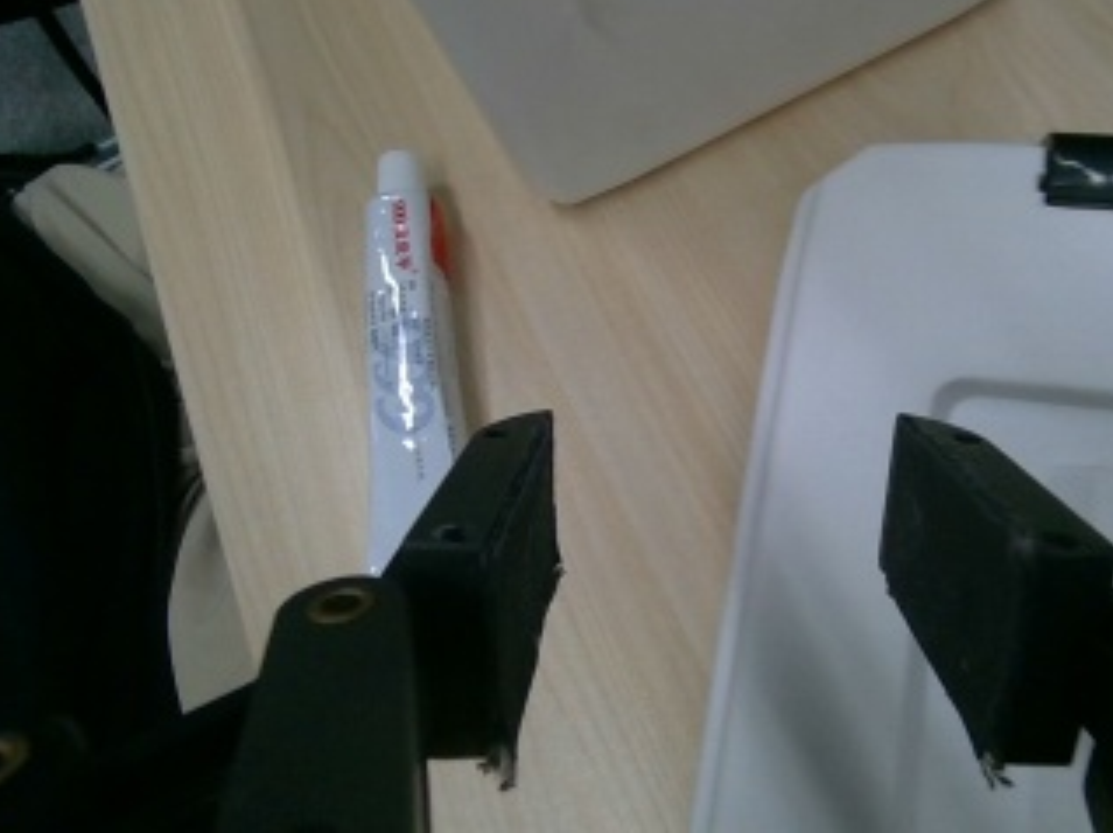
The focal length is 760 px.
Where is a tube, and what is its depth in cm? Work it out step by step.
Location: (404, 323)
Endpoints: (369, 360), (453, 359)
Apparent span = √((453 - 369)² + (360 - 359)²) = 84 px
True span ≈ 2.2 cm
Depth = focal length × true span / apparent span = 760 × 2.2 / 84 = 19.9 cm
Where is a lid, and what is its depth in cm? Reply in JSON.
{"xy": [988, 292], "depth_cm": 16.7}
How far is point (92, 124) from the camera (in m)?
1.207
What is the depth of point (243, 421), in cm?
22.8
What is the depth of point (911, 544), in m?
0.094
